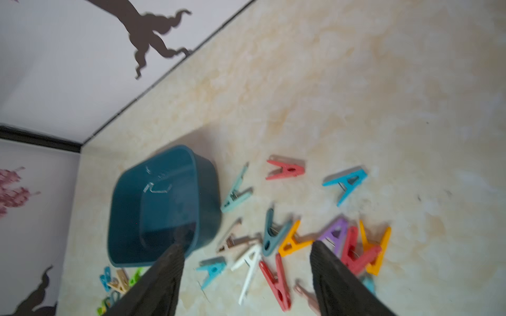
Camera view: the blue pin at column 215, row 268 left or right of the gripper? Left
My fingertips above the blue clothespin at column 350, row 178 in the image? No
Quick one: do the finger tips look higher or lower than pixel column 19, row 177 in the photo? Lower
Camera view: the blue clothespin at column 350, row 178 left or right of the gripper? Right
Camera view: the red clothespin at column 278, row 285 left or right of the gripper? Right
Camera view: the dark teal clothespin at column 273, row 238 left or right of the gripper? Right
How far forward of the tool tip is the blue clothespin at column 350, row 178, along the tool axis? 12.5 centimetres
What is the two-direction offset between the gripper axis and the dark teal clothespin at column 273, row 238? Right 3.4 centimetres, then down 12.2 centimetres
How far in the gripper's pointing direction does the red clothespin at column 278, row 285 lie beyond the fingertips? 7.3 centimetres
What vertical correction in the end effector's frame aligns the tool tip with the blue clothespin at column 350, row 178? Down 3.7 centimetres
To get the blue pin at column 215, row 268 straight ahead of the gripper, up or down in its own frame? Down
